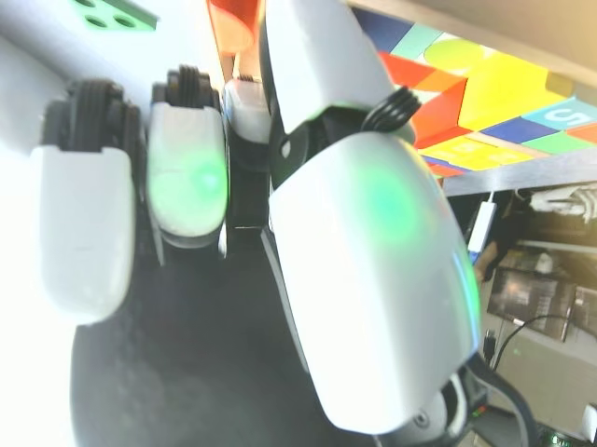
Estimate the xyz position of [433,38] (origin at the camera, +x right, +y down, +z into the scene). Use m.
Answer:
(0.067, -0.102, 0.145)

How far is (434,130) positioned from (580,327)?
5.988ft

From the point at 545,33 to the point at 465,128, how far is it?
73 mm

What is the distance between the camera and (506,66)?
140 mm

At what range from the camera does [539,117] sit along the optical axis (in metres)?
0.143

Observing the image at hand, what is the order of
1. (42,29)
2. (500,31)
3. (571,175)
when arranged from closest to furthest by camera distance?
(500,31), (42,29), (571,175)

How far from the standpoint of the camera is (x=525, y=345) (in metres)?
1.627

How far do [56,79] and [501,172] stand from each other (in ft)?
1.661

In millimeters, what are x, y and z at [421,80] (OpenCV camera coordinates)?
(76, -101, 185)

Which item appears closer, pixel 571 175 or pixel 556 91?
pixel 556 91

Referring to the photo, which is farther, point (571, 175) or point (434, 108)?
point (571, 175)

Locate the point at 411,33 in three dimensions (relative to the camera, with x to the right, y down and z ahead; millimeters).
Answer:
(56, -104, 144)

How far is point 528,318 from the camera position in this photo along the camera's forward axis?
64.29 inches

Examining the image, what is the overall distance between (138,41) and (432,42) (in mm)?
194

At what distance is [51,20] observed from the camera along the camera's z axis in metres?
0.190

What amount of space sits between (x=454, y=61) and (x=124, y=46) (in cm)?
22.5

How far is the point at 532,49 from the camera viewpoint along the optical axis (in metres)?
0.106

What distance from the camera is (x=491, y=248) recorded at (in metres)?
1.181

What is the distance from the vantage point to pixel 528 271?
1662 millimetres

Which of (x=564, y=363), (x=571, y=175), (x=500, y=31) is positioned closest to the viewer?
(x=500, y=31)

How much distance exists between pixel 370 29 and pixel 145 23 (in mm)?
130

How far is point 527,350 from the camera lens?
1.615m

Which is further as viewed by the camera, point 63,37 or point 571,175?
point 571,175
